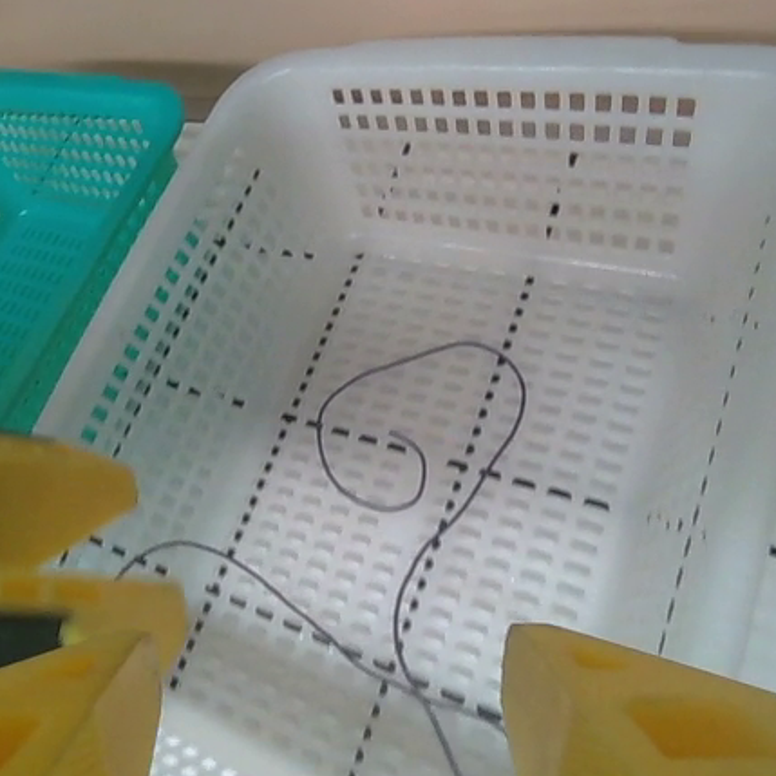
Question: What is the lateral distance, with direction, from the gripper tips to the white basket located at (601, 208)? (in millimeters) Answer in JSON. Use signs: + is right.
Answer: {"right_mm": 132}

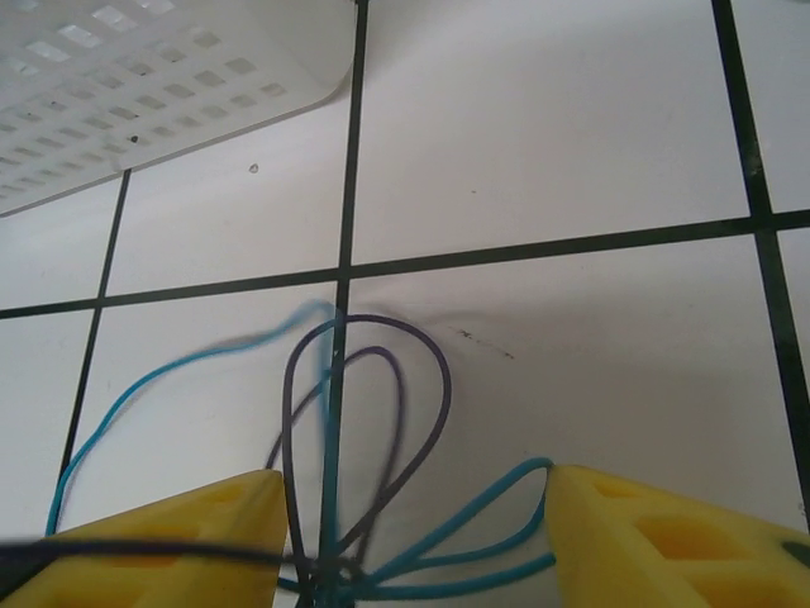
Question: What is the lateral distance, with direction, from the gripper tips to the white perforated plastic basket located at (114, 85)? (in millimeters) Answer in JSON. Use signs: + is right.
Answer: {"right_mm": -80}

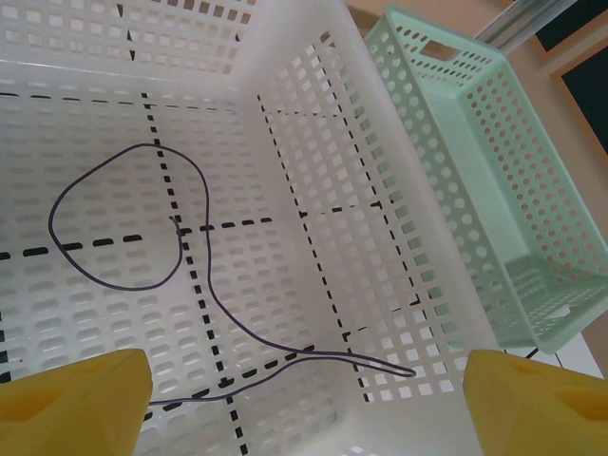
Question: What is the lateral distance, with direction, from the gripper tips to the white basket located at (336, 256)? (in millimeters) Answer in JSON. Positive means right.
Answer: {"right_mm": 23}

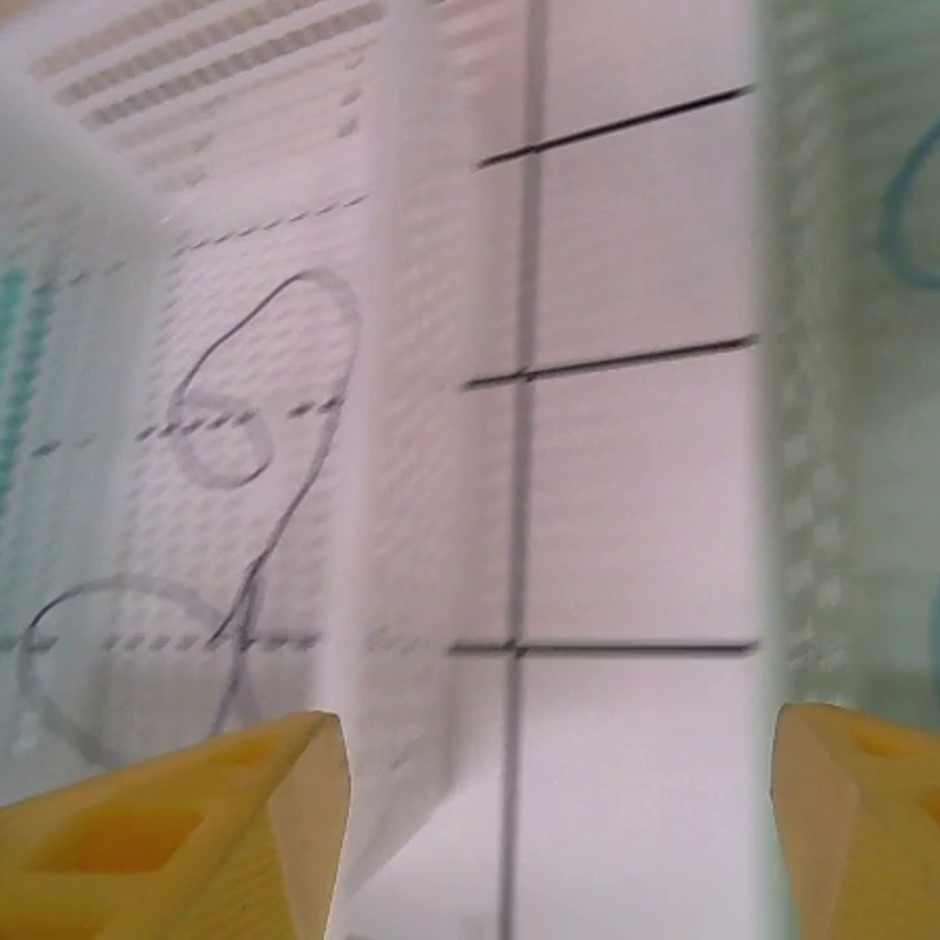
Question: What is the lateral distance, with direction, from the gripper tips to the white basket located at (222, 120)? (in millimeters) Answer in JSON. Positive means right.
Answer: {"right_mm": -150}

